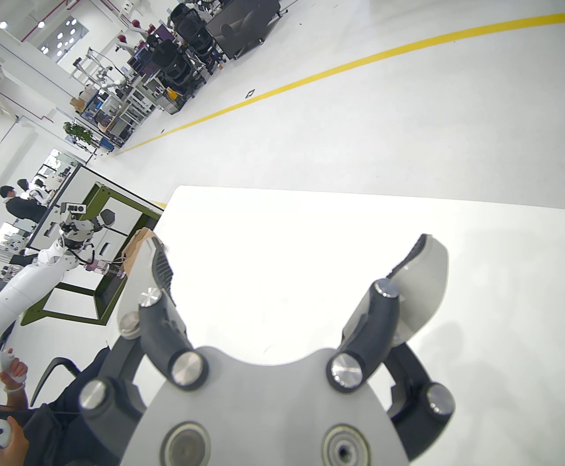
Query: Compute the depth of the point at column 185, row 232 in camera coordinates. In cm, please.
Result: 65.7 cm
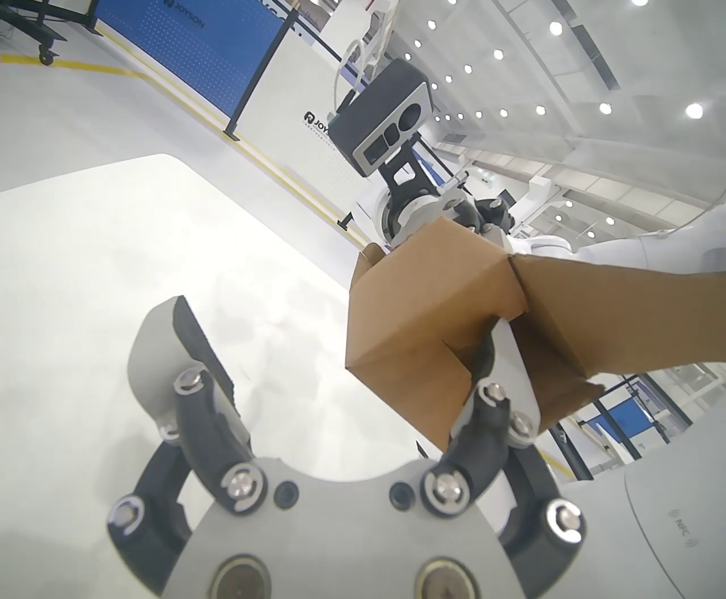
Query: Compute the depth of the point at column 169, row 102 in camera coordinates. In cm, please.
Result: 220.0 cm
